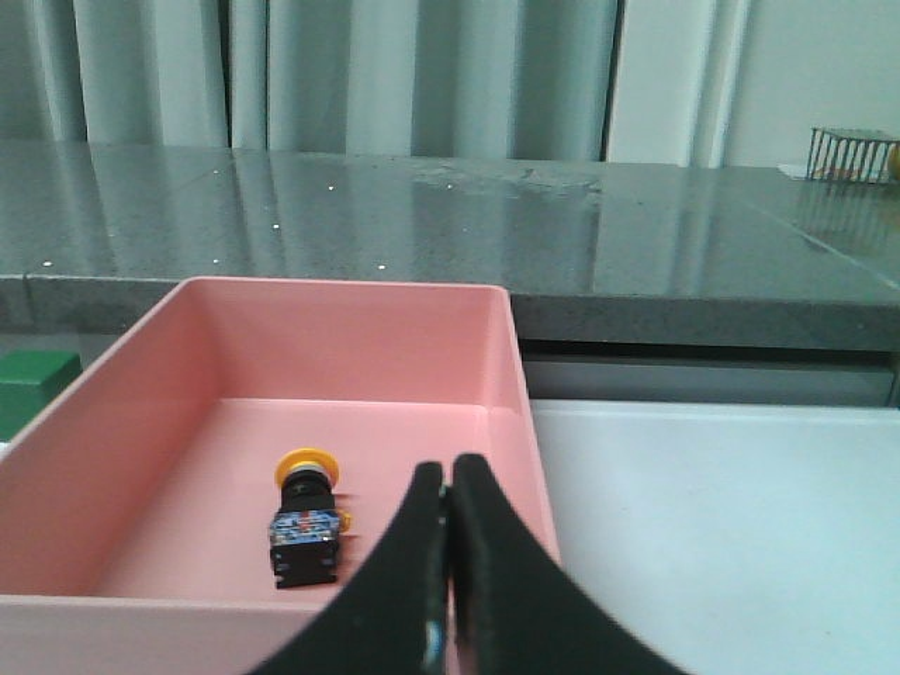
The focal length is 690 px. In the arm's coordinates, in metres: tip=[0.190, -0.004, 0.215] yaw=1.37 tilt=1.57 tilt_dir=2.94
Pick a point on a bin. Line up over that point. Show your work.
Bin: at (513, 366)
Going straight down, the gripper lands: below the picture
Offset right in the picture ≈ 0.040 m
Offset up in the picture ≈ 0.276 m
Picture right, in the arm's axes = (cos(yaw), sin(yaw)) = (cos(1.37), sin(1.37)) = (0.199, 0.980)
Picture up, in the arm's axes = (-sin(yaw), cos(yaw)) = (-0.980, 0.199)
Move = offset right × picture right + offset up × picture up = 0.040 × (0.199, 0.980) + 0.276 × (-0.980, 0.199) = (-0.263, 0.094) m
Target = tip + move = (0.190, -0.004) + (-0.263, 0.094) = (-0.073, 0.090) m
Distance to move = √((-0.263)² + 0.094²) = 0.279 m
Lined up before the move (within 0.02 m)? 0.279 ≥ 0.02, so no
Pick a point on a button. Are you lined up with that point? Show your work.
Button: at (307, 515)
Going straight down, the gripper lands: below the picture
Offset right in the picture ≈ -0.074 m
Offset up in the picture ≈ 0.220 m
Picture right, in the arm's axes = (cos(yaw), sin(yaw)) = (cos(1.37), sin(1.37)) = (0.199, 0.980)
Picture up, in the arm's axes = (-sin(yaw), cos(yaw)) = (-0.980, 0.199)
Move = offset right × picture right + offset up × picture up = -0.074 × (0.199, 0.980) + 0.220 × (-0.980, 0.199) = (-0.230, -0.029) m
Target = tip + move = (0.190, -0.004) + (-0.230, -0.029) = (-0.040, -0.033) m
Distance to move = √((-0.230)² + (-0.029)²) = 0.232 m
Lined up (within 0.02 m)? 0.232 ≥ 0.02, so no
